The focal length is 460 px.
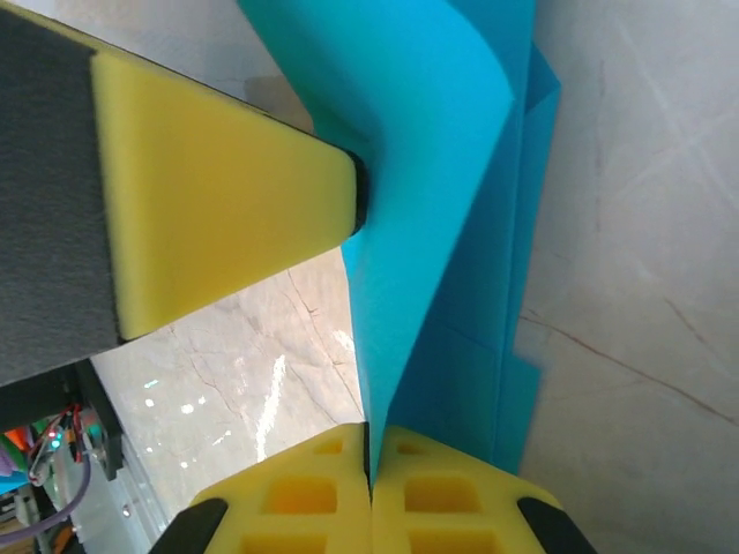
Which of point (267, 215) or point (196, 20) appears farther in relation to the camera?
point (196, 20)

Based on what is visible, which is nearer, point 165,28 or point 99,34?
point 165,28

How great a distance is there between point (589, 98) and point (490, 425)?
5.5 centimetres

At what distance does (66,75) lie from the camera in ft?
0.167

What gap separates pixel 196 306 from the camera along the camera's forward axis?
0.063 m

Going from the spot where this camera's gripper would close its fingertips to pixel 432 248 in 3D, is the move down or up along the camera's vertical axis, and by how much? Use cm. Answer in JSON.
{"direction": "up", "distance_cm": 4.0}

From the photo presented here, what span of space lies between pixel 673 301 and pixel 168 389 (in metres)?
0.221

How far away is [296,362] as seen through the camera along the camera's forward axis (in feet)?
0.423

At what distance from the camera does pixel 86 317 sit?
0.058m

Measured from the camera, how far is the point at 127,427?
31.1 cm

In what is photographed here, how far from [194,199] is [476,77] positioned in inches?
1.66

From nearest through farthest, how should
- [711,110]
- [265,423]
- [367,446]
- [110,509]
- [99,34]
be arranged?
1. [711,110]
2. [367,446]
3. [265,423]
4. [99,34]
5. [110,509]

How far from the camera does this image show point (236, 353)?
156 mm

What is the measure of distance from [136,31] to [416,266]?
0.499 feet

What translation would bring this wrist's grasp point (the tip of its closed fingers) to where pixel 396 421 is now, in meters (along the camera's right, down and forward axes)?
(0.005, -0.005, 0.002)

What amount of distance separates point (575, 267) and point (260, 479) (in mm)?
57

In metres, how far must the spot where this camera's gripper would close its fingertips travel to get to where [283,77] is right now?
0.085

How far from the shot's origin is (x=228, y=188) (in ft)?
0.202

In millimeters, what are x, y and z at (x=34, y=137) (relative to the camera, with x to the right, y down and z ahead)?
(-38, -16, 52)

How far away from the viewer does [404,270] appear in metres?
0.077

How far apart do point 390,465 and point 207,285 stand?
0.131 feet

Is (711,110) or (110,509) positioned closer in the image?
(711,110)

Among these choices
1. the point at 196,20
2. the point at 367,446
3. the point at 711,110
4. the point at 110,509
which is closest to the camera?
the point at 711,110

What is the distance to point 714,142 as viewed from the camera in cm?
5.1

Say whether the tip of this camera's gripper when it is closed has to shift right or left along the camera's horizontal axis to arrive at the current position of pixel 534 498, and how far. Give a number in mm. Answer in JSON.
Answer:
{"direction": "right", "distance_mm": 22}

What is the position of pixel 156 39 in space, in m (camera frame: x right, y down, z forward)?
(-0.070, -0.081, 0.152)

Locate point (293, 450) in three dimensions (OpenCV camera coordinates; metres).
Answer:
(-0.012, 0.030, 0.078)
